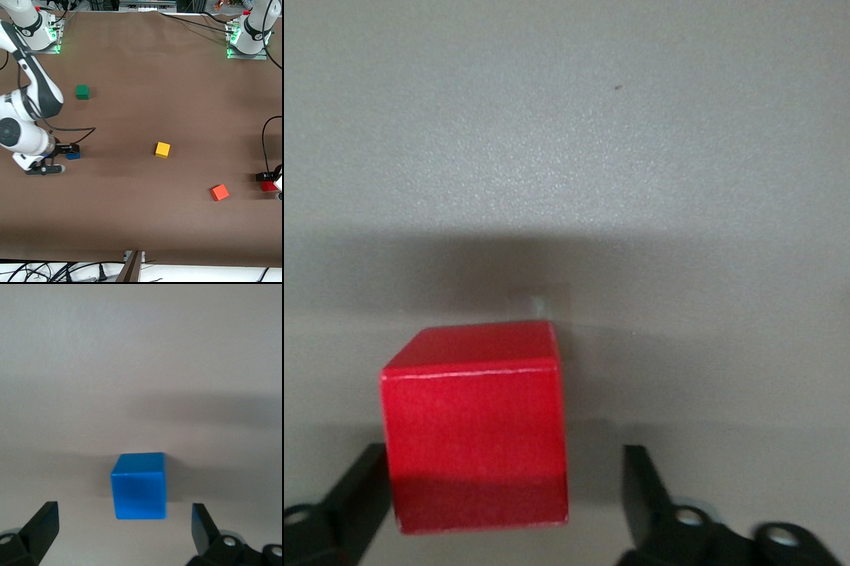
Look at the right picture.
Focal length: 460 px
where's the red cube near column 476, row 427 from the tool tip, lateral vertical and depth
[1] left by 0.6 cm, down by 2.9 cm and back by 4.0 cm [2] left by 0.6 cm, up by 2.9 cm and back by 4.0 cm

[2]

